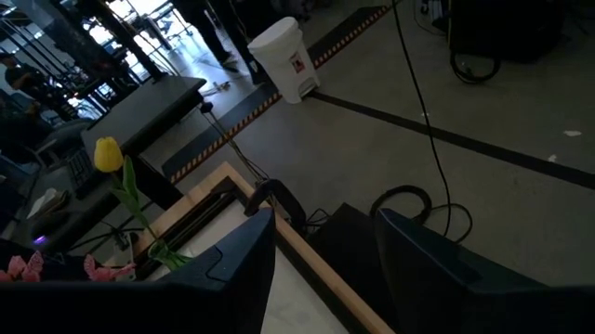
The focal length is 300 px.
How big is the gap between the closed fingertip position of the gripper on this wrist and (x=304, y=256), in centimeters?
43.5

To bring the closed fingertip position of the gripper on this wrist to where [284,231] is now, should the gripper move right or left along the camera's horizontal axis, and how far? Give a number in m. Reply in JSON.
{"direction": "left", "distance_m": 0.041}

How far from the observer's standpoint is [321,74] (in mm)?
2858

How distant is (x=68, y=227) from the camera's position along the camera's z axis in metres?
0.903

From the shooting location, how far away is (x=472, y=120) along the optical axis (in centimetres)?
165.9

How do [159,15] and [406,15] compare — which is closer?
[406,15]

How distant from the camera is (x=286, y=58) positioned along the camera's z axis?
2.416 metres

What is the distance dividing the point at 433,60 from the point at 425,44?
0.932 ft

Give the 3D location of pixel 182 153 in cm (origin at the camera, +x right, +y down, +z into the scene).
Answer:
(-116.1, -15.6, 301.7)

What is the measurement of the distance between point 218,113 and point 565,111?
286.3 centimetres

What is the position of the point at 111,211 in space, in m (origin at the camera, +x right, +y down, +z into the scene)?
(-0.610, 0.138, 0.979)

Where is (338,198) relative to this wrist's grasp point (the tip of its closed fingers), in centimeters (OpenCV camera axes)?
(20.3, 14.1, 158.5)

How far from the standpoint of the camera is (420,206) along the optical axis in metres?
1.431

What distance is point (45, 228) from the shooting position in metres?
0.921

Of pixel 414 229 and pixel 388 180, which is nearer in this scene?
pixel 414 229

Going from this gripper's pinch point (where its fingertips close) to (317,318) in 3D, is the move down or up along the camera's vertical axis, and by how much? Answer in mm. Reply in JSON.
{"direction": "down", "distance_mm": 197}

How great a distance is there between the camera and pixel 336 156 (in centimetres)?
195.4

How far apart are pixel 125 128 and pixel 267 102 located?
6.528 ft

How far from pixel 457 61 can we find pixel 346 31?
1560 mm

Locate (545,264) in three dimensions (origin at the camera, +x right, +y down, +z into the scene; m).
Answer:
(0.849, 0.332, 1.050)

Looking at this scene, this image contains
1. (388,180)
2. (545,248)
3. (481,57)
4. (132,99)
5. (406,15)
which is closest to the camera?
(545,248)

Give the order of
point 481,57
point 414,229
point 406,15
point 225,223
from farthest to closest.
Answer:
1. point 406,15
2. point 481,57
3. point 225,223
4. point 414,229

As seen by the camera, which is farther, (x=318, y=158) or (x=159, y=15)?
(x=159, y=15)

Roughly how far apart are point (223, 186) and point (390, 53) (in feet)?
7.438

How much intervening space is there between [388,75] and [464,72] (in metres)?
0.569

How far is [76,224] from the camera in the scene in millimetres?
909

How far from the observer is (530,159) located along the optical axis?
135.1cm
